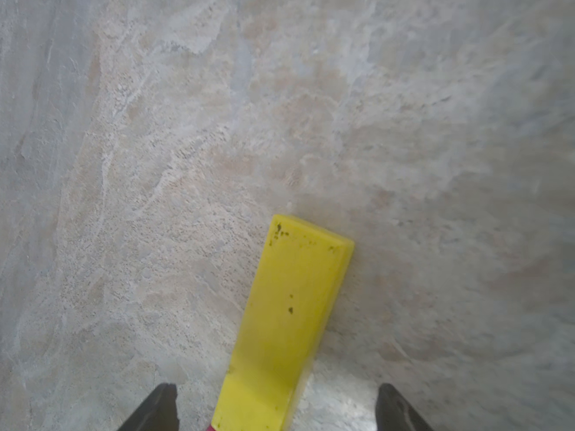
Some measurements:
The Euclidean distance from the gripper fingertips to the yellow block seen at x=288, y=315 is 25 millimeters.
